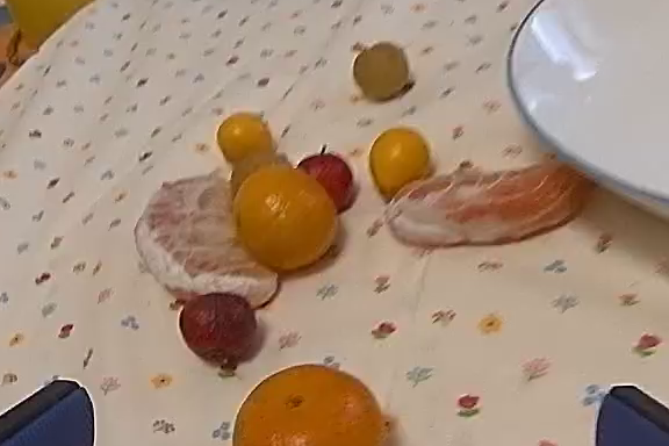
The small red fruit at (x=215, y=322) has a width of 2.6 centimeters.
